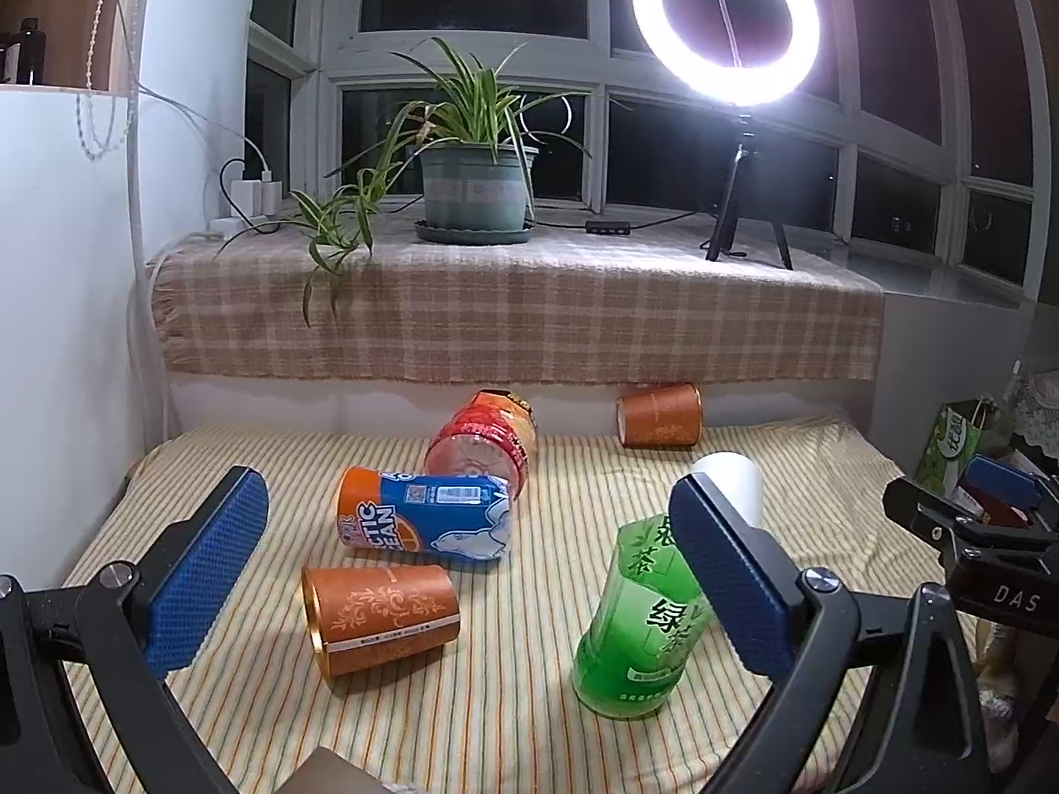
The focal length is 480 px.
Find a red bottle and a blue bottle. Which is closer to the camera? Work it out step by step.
Red bottle: at (482, 442), depth ~ 36.8 cm
Blue bottle: at (427, 520), depth ~ 32.0 cm
Comparison: 32.0 < 36.8
Closer: blue bottle
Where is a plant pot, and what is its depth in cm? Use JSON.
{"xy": [474, 195], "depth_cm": 54.0}
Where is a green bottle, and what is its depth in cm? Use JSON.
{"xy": [647, 614], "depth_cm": 17.7}
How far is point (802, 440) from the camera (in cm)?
47.0
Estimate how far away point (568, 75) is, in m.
1.07
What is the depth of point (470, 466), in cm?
36.9
